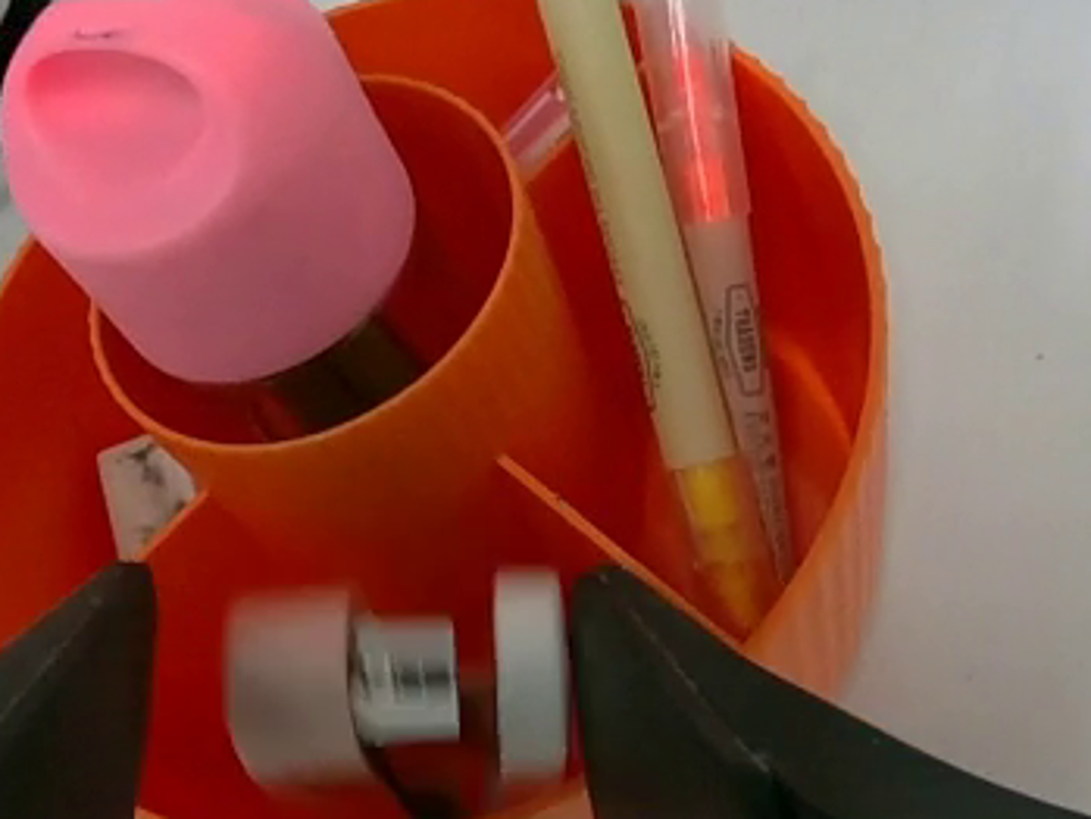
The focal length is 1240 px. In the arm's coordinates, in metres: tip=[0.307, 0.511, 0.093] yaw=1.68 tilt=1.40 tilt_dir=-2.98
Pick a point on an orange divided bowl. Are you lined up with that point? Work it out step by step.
Orange divided bowl: pixel (517, 457)
Where the gripper would land if lowered vertically: (376, 622)
Offset right in the picture ≈ 0.019 m
Offset up in the picture ≈ 0.022 m
Picture right, in the arm's axes = (cos(yaw), sin(yaw)) = (cos(1.68), sin(1.68)) = (-0.109, 0.994)
Picture up, in the arm's axes = (-sin(yaw), cos(yaw)) = (-0.994, -0.109)
Move = offset right · picture right + offset up · picture up = 0.019 · (-0.109, 0.994) + 0.022 · (-0.994, -0.109) = (-0.024, 0.016) m
Goal = tip + move = (0.307, 0.511) + (-0.024, 0.016) = (0.283, 0.527) m
Length of the move = √((-0.024)² + 0.016²) = 0.029 m
Lined up (within 0.02 m)? 0.029 ≥ 0.02, so no
